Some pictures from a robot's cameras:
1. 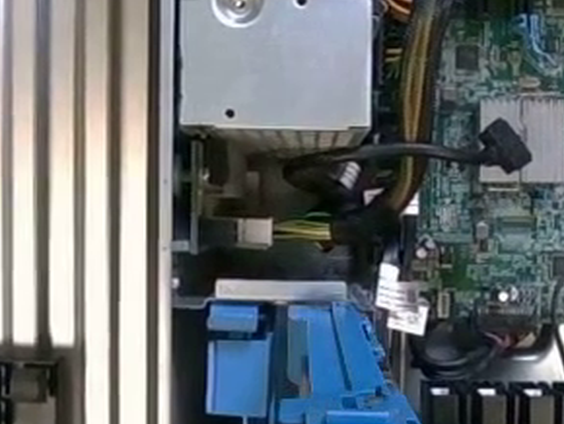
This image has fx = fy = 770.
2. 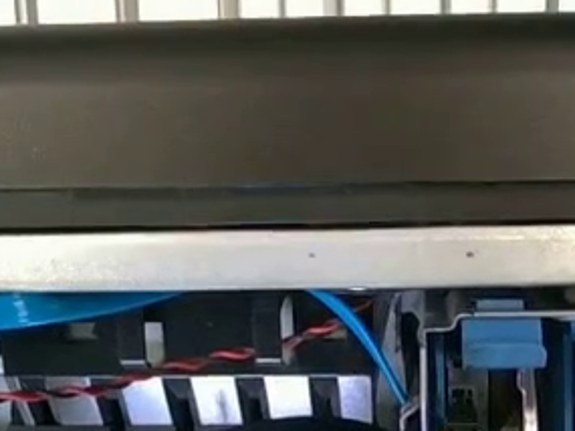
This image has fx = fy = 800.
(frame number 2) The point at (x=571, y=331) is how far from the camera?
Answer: approx. 18 centimetres
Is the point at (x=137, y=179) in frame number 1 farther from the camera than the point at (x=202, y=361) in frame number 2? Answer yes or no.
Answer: yes
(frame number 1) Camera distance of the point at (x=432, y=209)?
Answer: approx. 40 centimetres
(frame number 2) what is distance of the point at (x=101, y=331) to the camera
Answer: approx. 23 centimetres
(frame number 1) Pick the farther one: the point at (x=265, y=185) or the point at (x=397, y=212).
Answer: the point at (x=265, y=185)
